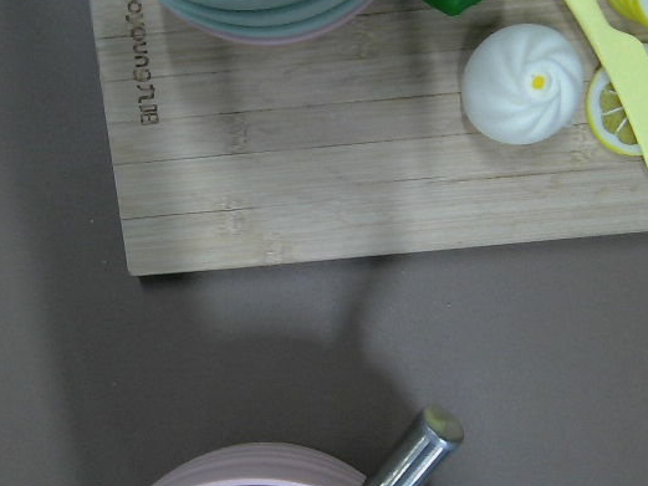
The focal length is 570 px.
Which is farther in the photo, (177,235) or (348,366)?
(348,366)

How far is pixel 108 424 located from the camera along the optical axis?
360mm

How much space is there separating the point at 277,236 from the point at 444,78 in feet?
0.41

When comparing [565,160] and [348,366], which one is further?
[348,366]

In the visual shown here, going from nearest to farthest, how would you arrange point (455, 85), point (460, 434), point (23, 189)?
point (460, 434)
point (455, 85)
point (23, 189)

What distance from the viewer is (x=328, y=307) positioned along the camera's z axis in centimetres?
34.8

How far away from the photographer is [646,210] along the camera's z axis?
32.6 cm

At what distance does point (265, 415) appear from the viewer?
1.182 ft

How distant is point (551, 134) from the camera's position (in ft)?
0.97

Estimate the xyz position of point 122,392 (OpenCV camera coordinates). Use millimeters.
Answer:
(-125, 93, 357)

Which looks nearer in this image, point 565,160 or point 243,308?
point 565,160

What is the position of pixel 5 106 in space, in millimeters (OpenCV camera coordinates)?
(-183, -79, 325)

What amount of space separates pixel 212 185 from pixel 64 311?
0.12 m

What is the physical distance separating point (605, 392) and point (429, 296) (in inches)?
4.95

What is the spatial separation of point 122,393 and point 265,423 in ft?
0.30

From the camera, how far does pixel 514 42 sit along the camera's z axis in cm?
27.8

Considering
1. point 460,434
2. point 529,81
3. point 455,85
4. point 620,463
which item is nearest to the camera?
point 460,434

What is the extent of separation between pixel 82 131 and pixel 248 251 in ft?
0.39

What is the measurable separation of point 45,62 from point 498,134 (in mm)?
253

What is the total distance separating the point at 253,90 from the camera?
12.18 inches

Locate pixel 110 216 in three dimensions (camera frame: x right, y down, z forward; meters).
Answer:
(-0.126, -0.015, 0.337)

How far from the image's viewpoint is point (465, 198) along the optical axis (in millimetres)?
322

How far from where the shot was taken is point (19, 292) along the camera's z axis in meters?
0.34
